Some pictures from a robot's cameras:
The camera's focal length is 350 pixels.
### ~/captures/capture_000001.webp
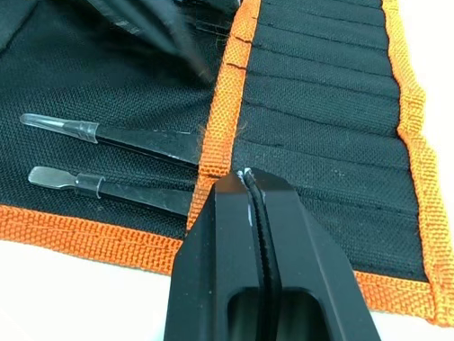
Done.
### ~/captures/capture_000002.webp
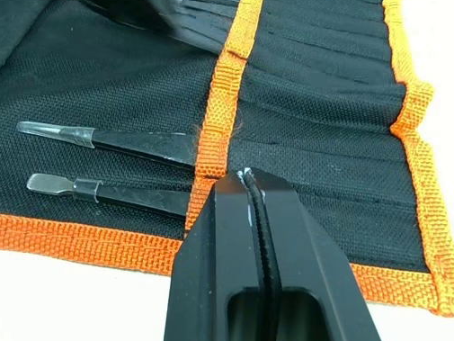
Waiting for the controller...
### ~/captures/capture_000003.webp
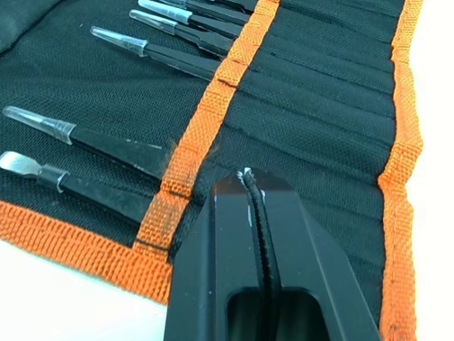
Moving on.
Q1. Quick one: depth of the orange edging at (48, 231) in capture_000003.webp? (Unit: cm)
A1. 9.1 centimeters

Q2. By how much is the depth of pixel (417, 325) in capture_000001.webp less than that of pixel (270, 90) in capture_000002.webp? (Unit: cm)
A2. 3.2 centimeters

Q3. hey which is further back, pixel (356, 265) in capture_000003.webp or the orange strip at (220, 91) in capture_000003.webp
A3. the orange strip at (220, 91) in capture_000003.webp

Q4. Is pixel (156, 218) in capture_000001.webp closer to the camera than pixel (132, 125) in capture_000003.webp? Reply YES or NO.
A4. YES

